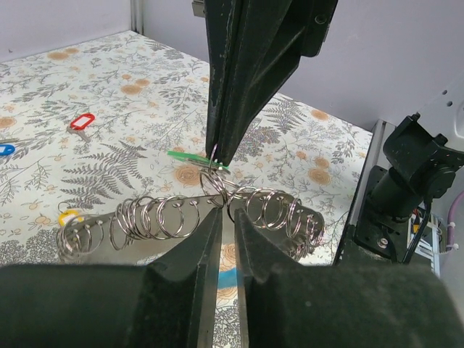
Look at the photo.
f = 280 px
Query: Moving the blue strip toward the silver key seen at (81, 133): is that a move to the left or to the right in this view? Return JSON.
Result: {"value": "left"}
Query: Hey, is the red tag more than 95 cm away from the gripper's fingertips if you measure in a straight line? Return JSON.
Result: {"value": false}
Query: in the picture, is the blue strip down or up relative to the silver key? Return JSON.
Result: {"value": "down"}
Query: Does a 2 cm forward stroke of the gripper leave the fingertips short of the blue strip? Return JSON.
Result: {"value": true}
